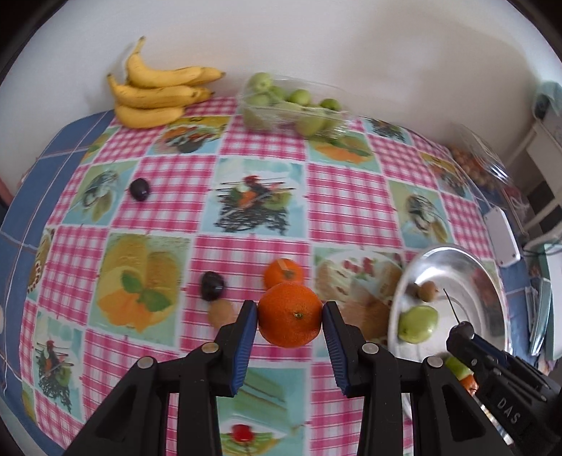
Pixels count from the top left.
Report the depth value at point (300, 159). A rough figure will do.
It's roughly 30 cm from the lens.
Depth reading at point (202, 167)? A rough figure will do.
28 cm, roughly.
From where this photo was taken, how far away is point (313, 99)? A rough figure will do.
Point (313, 99) sits about 37 cm away.
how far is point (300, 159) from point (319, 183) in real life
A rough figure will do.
They're about 5 cm apart.
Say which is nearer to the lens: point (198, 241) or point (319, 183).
Point (198, 241) sits closer.
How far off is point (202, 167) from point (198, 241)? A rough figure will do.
The distance is about 11 cm.
